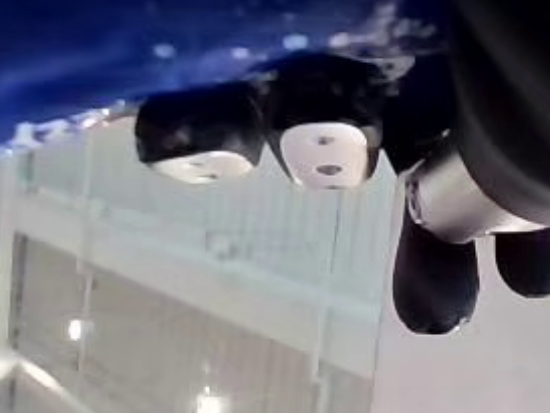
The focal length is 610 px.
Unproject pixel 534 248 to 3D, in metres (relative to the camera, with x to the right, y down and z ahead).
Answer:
(0.057, 0.010, 0.127)

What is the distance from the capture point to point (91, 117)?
79mm

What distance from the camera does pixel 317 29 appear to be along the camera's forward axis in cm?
7.5

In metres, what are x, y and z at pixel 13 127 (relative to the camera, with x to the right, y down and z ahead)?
(-0.027, -0.009, 0.074)

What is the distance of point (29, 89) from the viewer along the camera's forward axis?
0.232 feet

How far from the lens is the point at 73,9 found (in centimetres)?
6.8

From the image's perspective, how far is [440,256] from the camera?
0.409 feet

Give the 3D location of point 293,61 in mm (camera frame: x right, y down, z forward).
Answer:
(3, -19, 83)

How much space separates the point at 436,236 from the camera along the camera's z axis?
0.398ft

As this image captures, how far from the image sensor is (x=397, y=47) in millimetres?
79

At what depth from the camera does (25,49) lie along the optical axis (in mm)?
69

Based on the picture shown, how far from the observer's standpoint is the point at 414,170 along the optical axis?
0.360 ft
